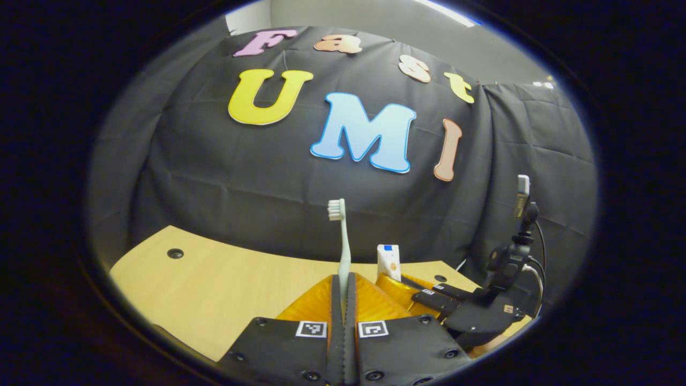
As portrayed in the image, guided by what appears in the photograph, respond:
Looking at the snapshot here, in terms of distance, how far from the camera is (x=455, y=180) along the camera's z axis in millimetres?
754

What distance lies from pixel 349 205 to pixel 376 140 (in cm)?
32.3

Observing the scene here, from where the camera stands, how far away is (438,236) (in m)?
0.777

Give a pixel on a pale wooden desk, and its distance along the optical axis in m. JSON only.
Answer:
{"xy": [214, 289], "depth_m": 0.265}

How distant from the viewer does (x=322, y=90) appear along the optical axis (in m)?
0.614

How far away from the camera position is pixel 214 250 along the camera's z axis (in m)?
0.423

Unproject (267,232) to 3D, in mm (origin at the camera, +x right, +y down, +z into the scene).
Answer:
(-302, 166, 628)

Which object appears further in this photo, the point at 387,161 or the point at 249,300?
the point at 387,161

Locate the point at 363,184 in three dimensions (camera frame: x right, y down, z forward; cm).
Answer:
(8.1, -5.4, 68.0)

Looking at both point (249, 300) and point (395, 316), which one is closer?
point (395, 316)

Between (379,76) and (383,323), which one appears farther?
(379,76)

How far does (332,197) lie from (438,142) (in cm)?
59.5

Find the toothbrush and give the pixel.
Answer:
[343, 241]

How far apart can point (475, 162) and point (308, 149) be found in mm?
927

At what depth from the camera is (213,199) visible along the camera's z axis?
55.2 centimetres

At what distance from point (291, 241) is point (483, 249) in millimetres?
1059

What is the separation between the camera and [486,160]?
78.3 cm

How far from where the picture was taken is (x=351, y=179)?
2.204 feet

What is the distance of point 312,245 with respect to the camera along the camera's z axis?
67.7 centimetres
